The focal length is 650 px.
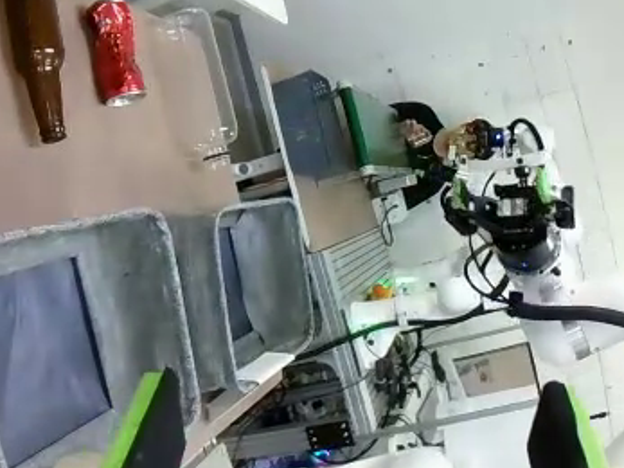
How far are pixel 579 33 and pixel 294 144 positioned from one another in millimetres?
2039

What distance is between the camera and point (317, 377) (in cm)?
207.9

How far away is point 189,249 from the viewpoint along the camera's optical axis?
735mm

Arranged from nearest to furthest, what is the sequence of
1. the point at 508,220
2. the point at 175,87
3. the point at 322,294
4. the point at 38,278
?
the point at 38,278 → the point at 508,220 → the point at 175,87 → the point at 322,294

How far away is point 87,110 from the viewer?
0.72 m

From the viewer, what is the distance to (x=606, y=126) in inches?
123.18

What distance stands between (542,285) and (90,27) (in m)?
0.65

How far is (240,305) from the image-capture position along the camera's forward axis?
974 millimetres

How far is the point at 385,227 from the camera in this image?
296.7cm

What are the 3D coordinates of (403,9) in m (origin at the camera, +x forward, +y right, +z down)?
(3.426, 0.503, -1.232)

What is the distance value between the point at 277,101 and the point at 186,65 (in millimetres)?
976

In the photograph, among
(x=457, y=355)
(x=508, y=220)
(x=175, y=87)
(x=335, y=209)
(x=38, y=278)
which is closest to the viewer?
(x=38, y=278)

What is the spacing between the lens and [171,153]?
89.3cm

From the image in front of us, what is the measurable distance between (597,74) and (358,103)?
1.73 metres

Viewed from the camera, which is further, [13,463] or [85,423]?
[85,423]

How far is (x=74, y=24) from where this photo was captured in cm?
72.8

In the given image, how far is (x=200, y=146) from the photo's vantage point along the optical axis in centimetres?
98.6

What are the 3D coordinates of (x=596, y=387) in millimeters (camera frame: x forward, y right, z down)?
(3153, 1495, 810)

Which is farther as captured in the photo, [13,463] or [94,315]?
[94,315]

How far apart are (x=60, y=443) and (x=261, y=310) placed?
0.48 metres

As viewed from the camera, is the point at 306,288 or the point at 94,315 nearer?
the point at 94,315

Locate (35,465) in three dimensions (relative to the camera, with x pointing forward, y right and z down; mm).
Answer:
(506, -240, 200)

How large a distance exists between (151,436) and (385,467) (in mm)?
805
